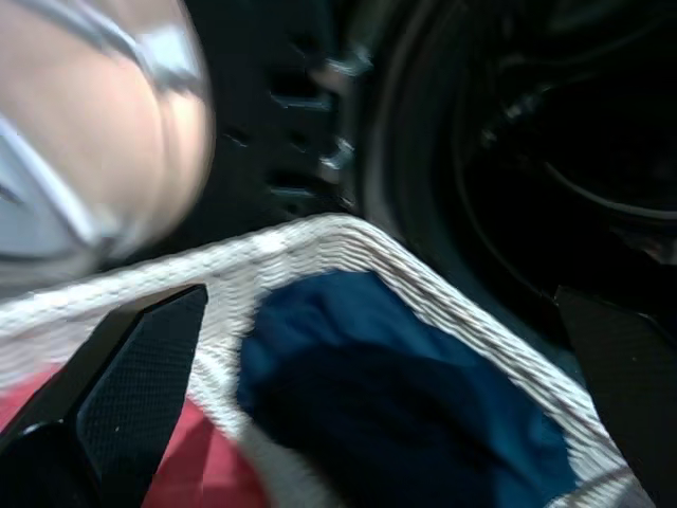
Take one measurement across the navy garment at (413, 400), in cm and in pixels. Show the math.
Physical size: about 10.8 cm
Opposite edges: (338, 489), (462, 344)
Size in the image = sqrt((462 - 338)^2 + (489 - 344)^2) = 191 px
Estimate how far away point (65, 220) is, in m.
0.19
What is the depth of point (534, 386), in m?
0.26
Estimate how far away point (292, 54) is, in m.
0.21
